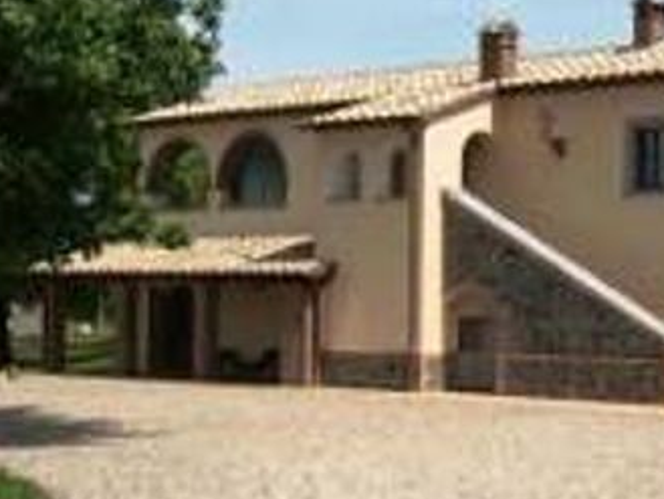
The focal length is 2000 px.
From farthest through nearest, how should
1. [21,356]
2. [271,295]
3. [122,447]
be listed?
[21,356] > [271,295] > [122,447]

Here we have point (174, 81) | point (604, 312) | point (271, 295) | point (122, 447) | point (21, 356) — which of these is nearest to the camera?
point (174, 81)

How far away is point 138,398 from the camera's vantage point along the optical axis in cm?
3335

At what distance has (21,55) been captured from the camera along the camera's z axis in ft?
45.4

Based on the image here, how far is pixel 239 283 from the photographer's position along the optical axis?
131 feet

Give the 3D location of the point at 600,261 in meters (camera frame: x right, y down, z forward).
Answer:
(4.74, 0.21, 35.14)

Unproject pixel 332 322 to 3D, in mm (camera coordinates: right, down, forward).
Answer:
(4, 1359, 37519)

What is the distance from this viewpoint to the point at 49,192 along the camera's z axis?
14407 millimetres

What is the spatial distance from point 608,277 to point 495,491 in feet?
56.3

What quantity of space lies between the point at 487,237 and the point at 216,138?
943 cm

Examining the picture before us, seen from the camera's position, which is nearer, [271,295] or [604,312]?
[604,312]

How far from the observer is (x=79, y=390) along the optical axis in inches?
1413

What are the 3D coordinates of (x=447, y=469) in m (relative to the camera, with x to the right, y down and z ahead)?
(1.17, 2.24, 20.34)

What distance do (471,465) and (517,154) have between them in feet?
54.2

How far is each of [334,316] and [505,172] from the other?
418 centimetres

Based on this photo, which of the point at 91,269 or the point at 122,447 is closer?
the point at 122,447

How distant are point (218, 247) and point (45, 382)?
14.5ft

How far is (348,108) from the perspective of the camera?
131 ft

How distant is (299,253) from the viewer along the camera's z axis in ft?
126

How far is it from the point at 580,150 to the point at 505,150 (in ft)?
6.19

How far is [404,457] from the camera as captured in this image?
21765 mm

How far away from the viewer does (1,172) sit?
14.1 meters
